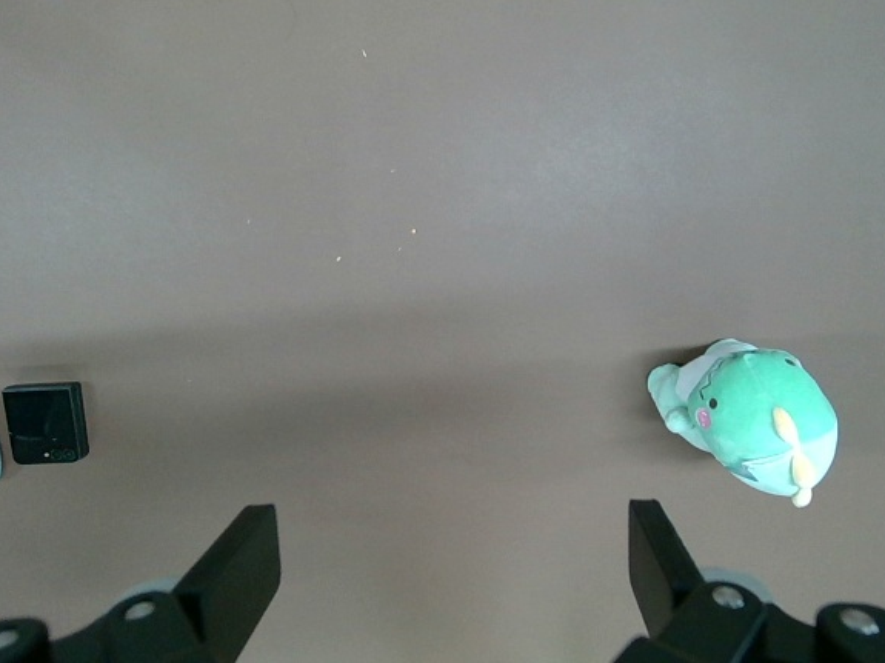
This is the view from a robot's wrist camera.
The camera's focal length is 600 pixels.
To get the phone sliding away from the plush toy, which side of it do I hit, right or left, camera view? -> right
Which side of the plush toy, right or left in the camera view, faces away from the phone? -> right
